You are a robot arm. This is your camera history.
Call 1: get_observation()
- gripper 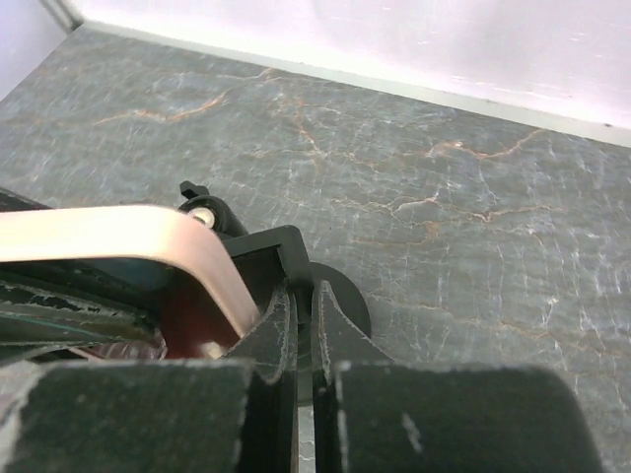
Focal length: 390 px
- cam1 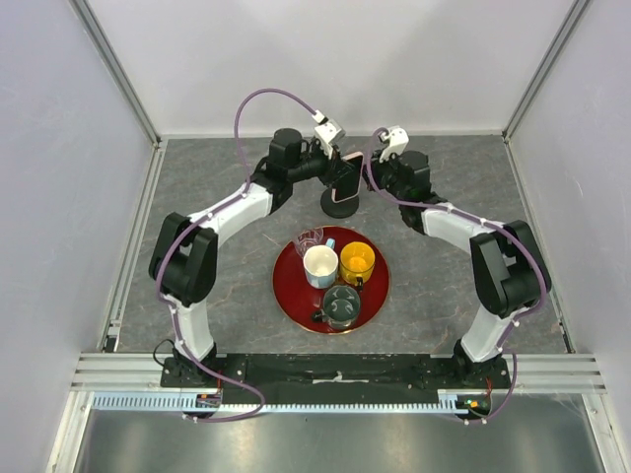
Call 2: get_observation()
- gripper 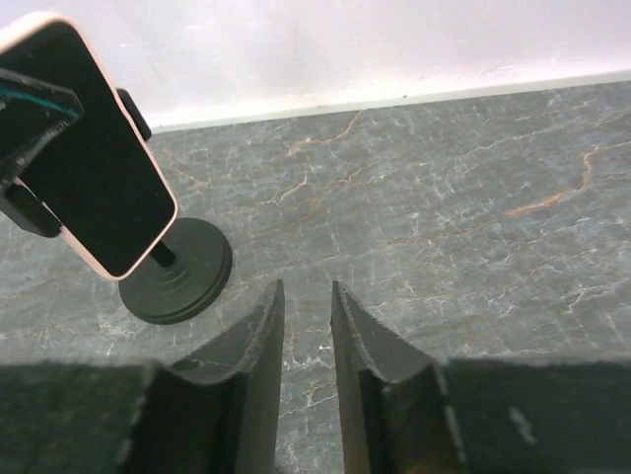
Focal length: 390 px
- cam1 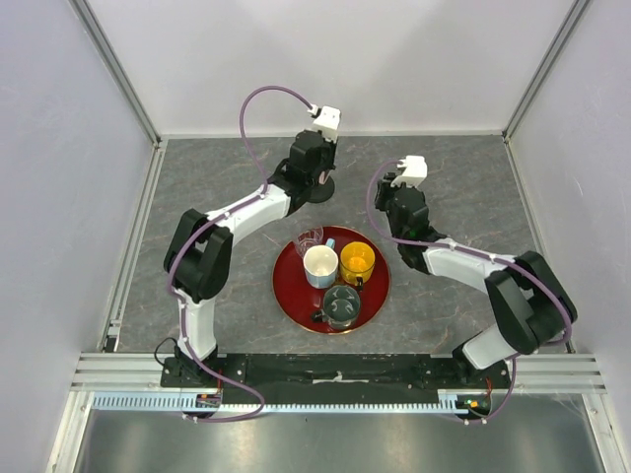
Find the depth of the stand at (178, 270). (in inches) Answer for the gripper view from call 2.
The image puts the stand at (178, 270) at a depth of 14.1 in.
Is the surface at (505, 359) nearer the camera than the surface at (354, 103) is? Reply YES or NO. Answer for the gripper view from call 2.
YES
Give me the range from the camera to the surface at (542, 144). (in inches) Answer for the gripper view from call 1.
Relative to the camera, the surface at (542, 144) sits at a depth of 13.6 in.
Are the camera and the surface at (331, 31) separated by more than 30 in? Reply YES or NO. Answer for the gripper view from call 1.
NO
